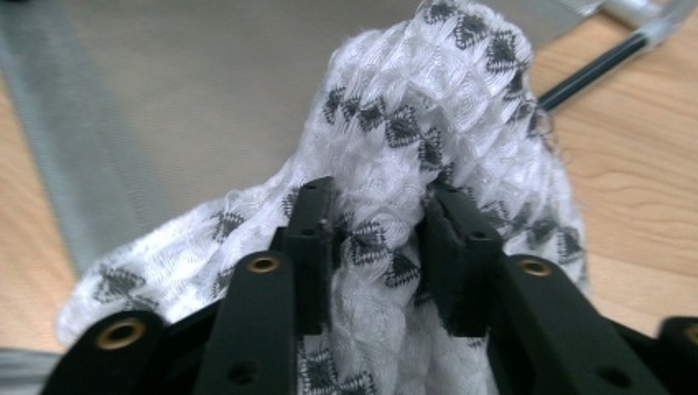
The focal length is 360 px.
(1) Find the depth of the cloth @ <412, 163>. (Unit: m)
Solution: 0.096
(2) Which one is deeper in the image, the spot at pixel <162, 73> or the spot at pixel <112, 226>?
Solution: spot at pixel <162, 73>
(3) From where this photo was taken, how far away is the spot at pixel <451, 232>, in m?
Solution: 0.079
